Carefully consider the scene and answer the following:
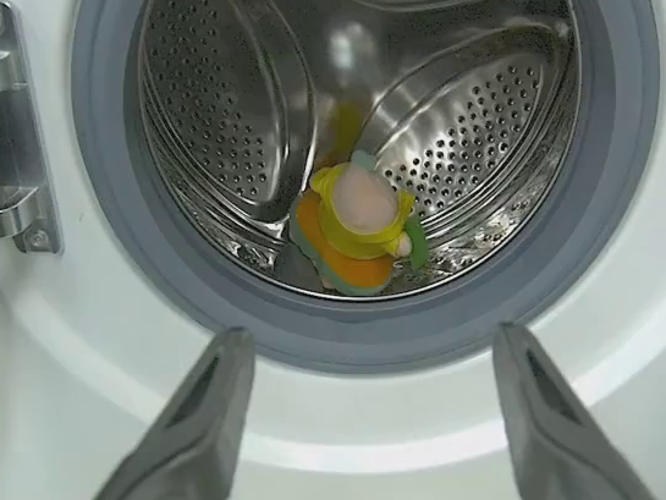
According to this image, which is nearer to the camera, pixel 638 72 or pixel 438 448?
pixel 638 72

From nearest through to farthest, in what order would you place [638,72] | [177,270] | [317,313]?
[638,72] → [177,270] → [317,313]

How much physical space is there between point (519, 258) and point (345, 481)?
0.22 m

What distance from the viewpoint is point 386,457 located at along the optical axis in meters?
0.45

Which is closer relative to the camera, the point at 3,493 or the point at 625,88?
the point at 625,88

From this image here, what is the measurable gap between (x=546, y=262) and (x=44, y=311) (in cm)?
33.7

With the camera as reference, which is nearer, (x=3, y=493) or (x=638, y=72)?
(x=638, y=72)

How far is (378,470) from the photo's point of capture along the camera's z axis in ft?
1.48

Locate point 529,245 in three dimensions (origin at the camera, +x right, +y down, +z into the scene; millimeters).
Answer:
(143, -3, 428)

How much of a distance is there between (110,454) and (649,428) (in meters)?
0.41

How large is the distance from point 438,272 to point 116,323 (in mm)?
246

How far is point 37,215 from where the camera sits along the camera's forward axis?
1.230 ft

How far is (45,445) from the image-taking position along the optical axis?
438 millimetres

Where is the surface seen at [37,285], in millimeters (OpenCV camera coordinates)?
(-191, 24, 403)

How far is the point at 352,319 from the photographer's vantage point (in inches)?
18.50

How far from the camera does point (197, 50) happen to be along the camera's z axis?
17.63 inches

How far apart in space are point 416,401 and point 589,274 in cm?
15.8

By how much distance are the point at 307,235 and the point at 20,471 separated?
11.12 inches

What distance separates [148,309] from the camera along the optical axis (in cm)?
41.3

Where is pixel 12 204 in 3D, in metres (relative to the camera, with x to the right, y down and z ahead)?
(-0.184, -0.025, 0.363)

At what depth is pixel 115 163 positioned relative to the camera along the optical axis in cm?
36.9

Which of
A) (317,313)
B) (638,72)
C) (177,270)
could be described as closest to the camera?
(638,72)

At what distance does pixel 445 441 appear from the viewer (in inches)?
17.78
